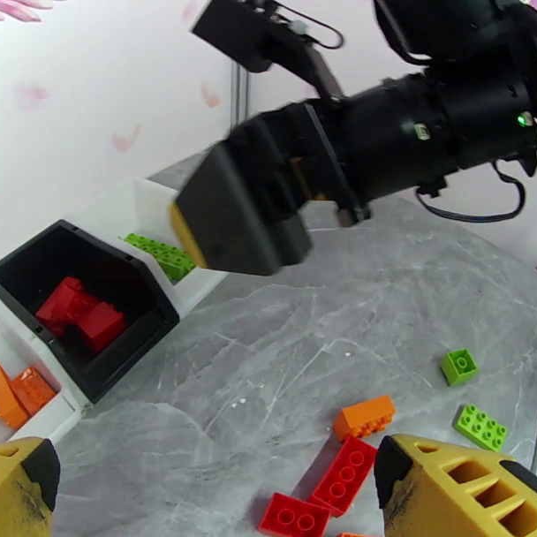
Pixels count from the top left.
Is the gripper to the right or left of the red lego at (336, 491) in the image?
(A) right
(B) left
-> B
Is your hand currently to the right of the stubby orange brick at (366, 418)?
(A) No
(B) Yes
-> A
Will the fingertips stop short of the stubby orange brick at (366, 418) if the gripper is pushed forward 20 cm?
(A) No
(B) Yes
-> A
